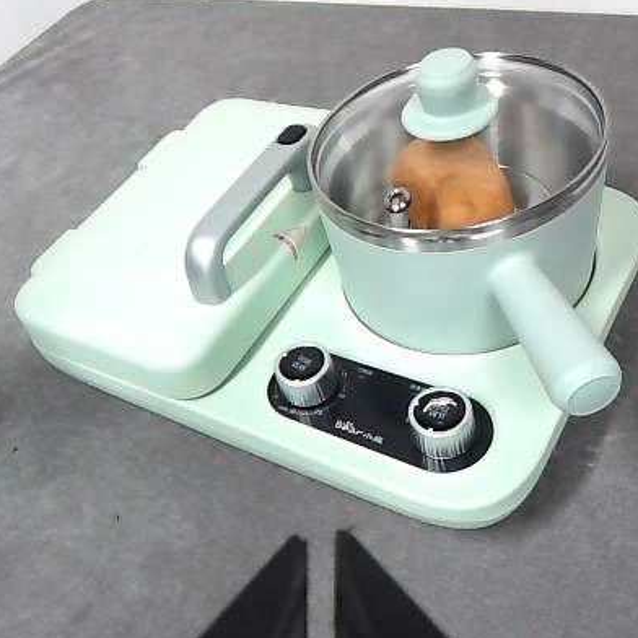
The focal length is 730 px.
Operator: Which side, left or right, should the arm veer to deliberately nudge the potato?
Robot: right
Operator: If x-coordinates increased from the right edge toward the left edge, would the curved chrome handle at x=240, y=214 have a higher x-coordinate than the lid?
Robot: yes
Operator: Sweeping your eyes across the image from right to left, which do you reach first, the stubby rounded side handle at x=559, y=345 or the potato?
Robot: the stubby rounded side handle
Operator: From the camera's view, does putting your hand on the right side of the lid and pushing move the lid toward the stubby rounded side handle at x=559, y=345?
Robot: no
